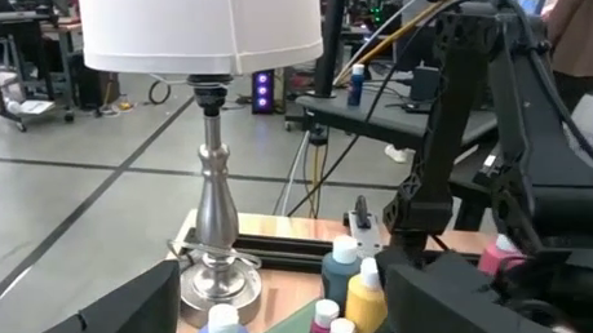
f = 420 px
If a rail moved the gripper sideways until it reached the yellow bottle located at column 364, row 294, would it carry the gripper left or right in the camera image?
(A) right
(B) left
(A)
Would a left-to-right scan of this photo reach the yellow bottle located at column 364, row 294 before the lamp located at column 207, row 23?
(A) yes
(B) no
(B)
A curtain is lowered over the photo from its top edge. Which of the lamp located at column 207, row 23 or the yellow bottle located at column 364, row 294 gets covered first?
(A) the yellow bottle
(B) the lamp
(B)
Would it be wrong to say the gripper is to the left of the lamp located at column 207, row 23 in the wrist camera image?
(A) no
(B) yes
(B)
